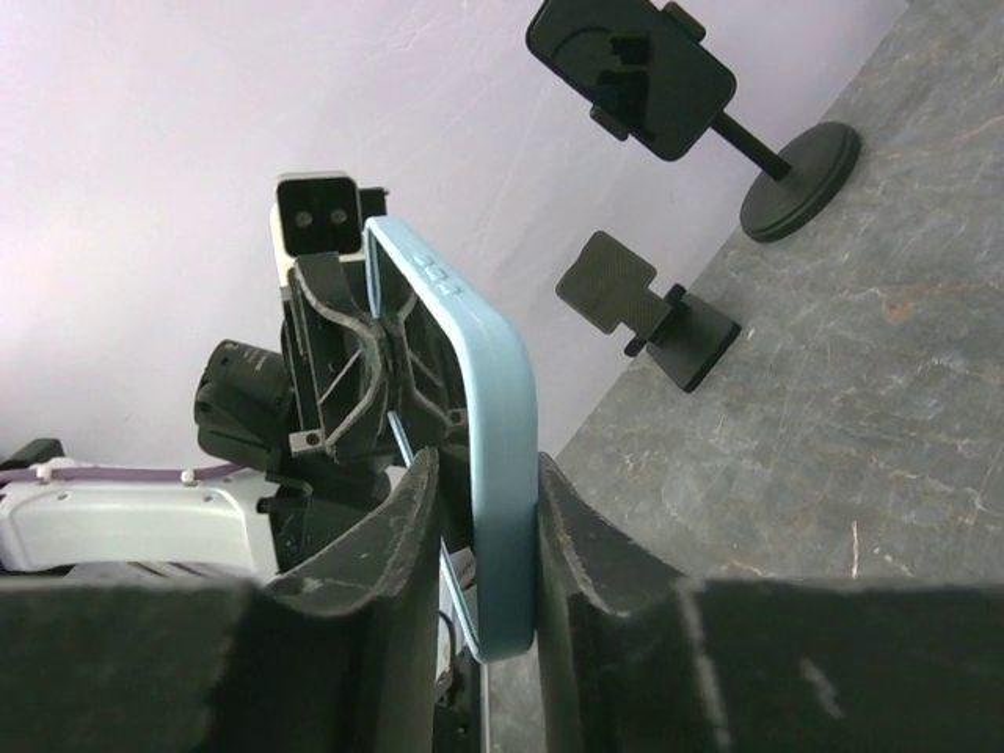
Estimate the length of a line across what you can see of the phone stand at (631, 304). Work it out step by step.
Actual size: about 14.6 cm
Opposite edges: (573, 264), (716, 363)
Size in pixels = sqrt((716 - 573)^2 + (363 - 264)^2) = 174 px
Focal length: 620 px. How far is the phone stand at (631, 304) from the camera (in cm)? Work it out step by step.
Depth = focal length * actual size / size in pixels = 620 * 14.6 / 174 = 52.0 cm
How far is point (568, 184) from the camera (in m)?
0.649
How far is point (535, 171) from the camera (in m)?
0.644
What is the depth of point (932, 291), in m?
0.342
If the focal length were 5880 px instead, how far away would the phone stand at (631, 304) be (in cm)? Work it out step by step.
Depth = focal length * actual size / size in pixels = 5880 * 14.6 / 174 = 493.4 cm
